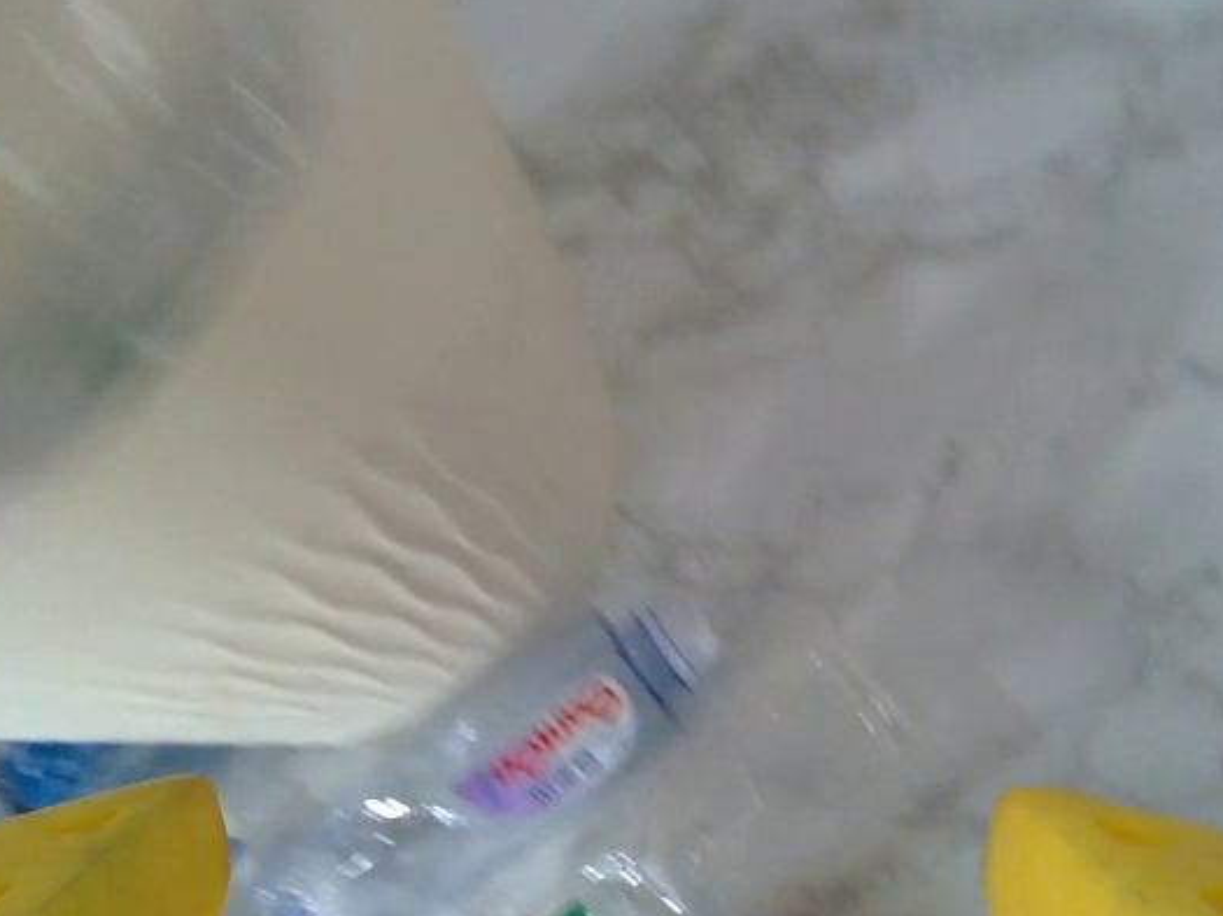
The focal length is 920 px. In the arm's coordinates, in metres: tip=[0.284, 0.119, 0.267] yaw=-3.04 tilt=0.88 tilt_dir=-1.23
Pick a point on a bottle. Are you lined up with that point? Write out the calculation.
Bottle: at (578, 705)
Where the gripper would land if lowered vertically: (807, 868)
Error right in the image ≈ -0.062 m
Error up in the image ≈ 0.048 m
Image right, in the arm's axes = (cos(yaw), sin(yaw)) = (cos(-3.04), sin(-3.04)) = (-0.995, -0.101)
Image up, in the arm's axes = (-sin(yaw), cos(yaw)) = (0.101, -0.995)
Move = error right · image right + error up · image up = -0.062 · (-0.995, -0.101) + 0.048 · (0.101, -0.995) = (0.067, -0.041) m
New position = tip + move = (0.284, 0.119) + (0.067, -0.041) = (0.351, 0.078) m
Length of the move = √(0.067² + (-0.041)²) = 0.079 m
Lined up (within 0.02 m)? 0.079 ≥ 0.02, so no
